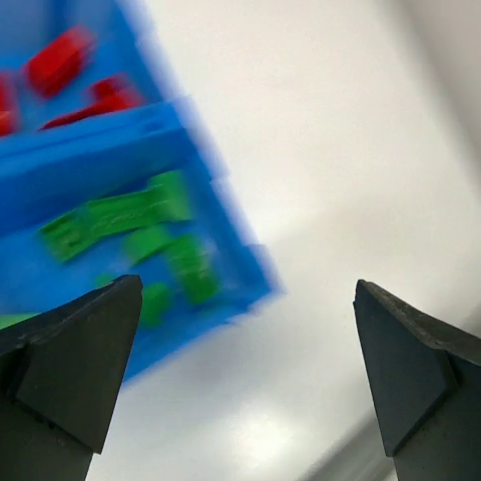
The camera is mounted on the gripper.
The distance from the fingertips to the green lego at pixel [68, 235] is 237 mm.
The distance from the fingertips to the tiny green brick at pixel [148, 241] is 234 mm.
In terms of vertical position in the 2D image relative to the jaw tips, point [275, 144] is further up.
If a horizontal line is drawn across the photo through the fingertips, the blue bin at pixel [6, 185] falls above it.
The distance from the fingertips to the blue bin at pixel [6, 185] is 186 mm.
